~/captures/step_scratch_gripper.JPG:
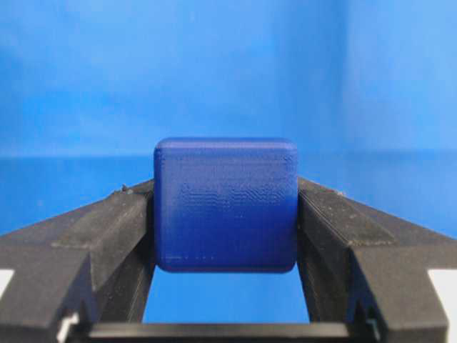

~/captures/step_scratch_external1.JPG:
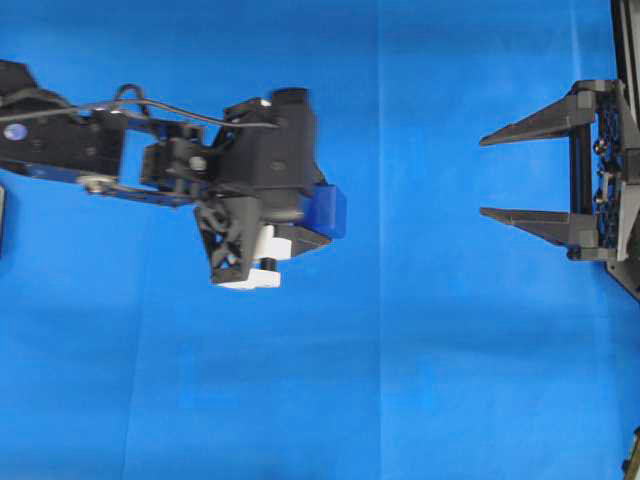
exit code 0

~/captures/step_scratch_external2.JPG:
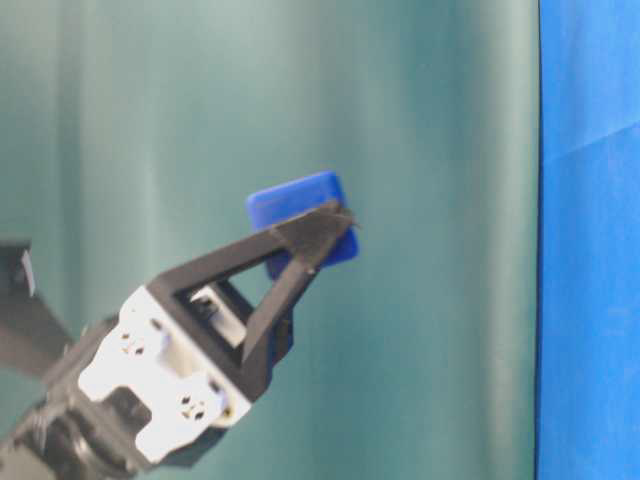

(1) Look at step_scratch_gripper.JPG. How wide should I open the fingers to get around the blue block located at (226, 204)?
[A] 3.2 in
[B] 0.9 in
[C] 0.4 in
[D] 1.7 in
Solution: [D]
